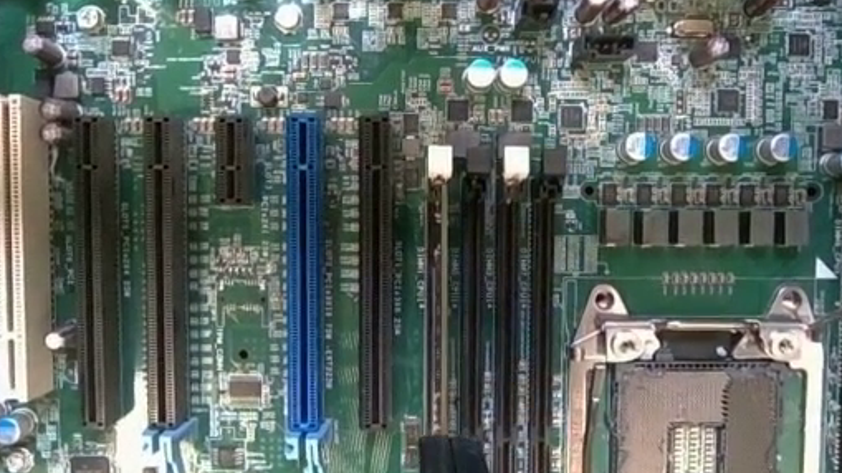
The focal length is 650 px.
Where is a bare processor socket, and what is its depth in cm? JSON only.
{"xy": [693, 432], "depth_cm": 19.3}
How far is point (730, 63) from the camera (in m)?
0.190
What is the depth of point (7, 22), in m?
0.191
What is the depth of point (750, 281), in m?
0.192
